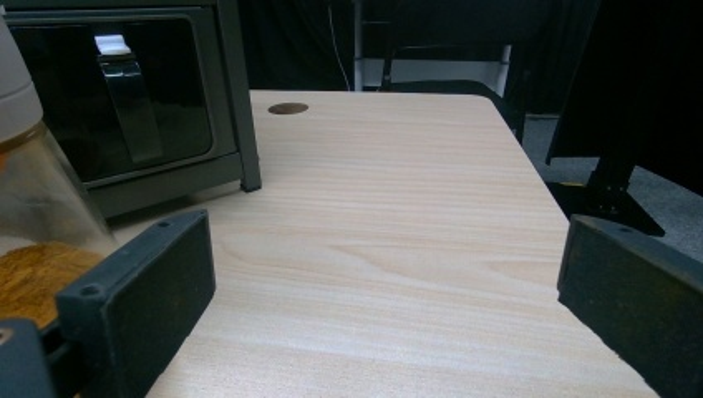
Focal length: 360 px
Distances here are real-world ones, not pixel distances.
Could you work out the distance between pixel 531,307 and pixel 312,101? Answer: Approx. 24.6 cm.
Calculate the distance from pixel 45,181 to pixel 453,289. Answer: Approx. 10.5 cm.
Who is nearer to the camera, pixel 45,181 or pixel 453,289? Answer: Pixel 45,181.
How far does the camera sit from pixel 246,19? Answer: Approx. 201.9 cm.
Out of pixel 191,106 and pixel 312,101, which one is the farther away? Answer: Pixel 312,101.
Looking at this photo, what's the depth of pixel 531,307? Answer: Approx. 10.5 cm.
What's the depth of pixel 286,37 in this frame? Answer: Approx. 202.6 cm.
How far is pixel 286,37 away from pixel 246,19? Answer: Approx. 24.5 cm.
